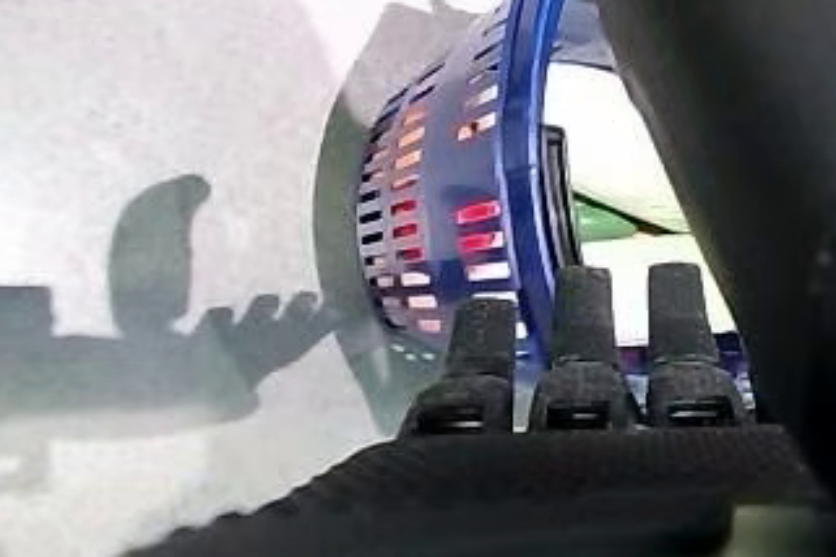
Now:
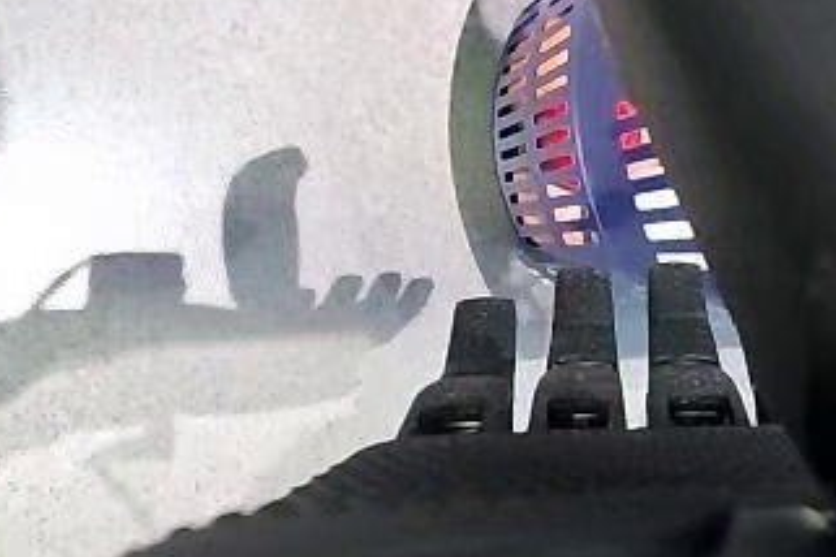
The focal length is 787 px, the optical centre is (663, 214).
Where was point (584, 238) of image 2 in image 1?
[433, 325]
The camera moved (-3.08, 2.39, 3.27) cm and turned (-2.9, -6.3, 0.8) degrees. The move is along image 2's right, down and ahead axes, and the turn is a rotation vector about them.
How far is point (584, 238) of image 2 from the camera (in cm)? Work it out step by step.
Same point in image 1: (433, 325)
Lens distortion: small
With the camera's turn undone = (433, 325) rotated by (2.9, 6.3, -0.8) degrees = (527, 285)
Shift in x = 527 - 584 = -57 px
Pixels from centre = 527 - 663 = -136 px
Depth = (focal length · move right - pixels from centre · move ahead) / shift = (787 · (-3.08) - (-136) · 3.27) / (-57) = (-2423.96 - (-444.72)) / (-57) = -1979.24 / (-57) = 34.7 cm
